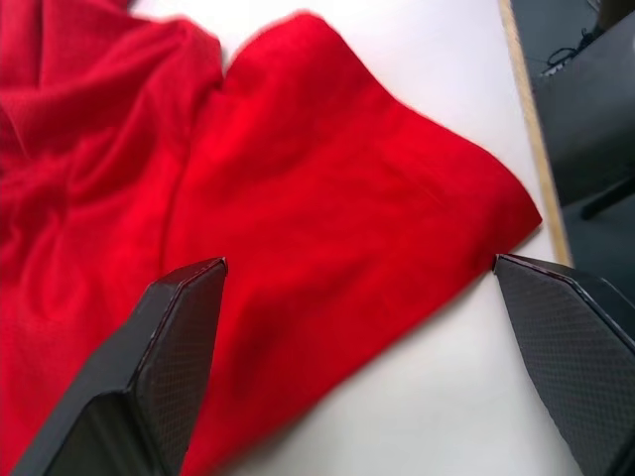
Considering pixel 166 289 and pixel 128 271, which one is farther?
pixel 128 271

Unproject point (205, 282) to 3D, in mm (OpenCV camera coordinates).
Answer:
(-24, 10, 83)

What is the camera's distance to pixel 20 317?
0.422 ft

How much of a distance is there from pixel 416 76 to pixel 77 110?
0.138 metres

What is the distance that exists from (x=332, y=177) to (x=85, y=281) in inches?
3.40

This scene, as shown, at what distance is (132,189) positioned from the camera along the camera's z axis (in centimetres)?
15.2

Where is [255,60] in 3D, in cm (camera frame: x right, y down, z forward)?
(-2.3, -6.7, 14.7)

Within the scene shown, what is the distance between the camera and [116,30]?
0.592 ft

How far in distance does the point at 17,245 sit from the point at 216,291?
11.3 cm

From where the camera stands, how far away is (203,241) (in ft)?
0.431

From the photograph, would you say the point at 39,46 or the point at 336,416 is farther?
the point at 39,46

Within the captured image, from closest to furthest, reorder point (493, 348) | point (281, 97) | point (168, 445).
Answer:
point (168, 445)
point (493, 348)
point (281, 97)

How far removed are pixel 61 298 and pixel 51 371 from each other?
0.022 metres

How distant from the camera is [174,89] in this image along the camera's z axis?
0.160 meters

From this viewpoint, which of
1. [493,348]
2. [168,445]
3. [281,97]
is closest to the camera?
[168,445]

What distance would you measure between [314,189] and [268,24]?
9.4cm

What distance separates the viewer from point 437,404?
0.310ft

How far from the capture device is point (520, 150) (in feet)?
0.359

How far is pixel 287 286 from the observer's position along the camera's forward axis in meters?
0.102

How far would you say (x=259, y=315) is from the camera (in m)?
0.100

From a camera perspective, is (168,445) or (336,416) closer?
(168,445)

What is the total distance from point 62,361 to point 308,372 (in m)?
0.077

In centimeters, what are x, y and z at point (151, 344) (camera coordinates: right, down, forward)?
(-2.6, 1.7, 6.1)
